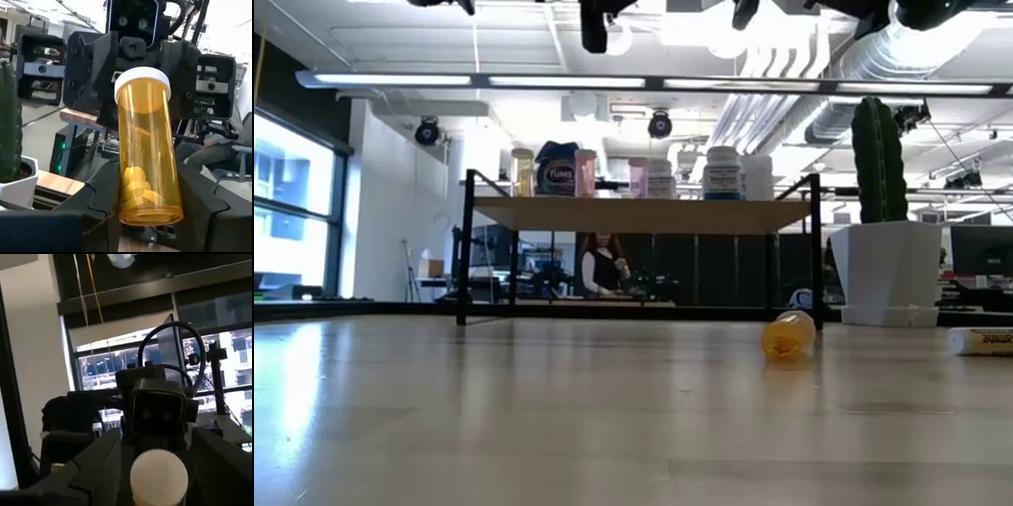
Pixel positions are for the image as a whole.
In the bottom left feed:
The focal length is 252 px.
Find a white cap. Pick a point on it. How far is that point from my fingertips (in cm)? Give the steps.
Where the fingertips would meet: at (160, 436), depth: about 10.9 cm
White cap: at (158, 480), depth: about 11.2 cm
Forward = object depth - fingertip depth = 11.2 - 10.9 = 0.3 cm
Right of the fingertips: about 0.0 cm
Down from the fingertips: about 2.0 cm
Straight-line distance = sqrt(forward^2 + right^2 + down^2) = sqrt(0.3^2 + 0.0^2 + 2.0^2) = 2.0 cm
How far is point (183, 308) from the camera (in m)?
3.477
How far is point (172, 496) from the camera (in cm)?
11.0
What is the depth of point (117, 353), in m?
3.709
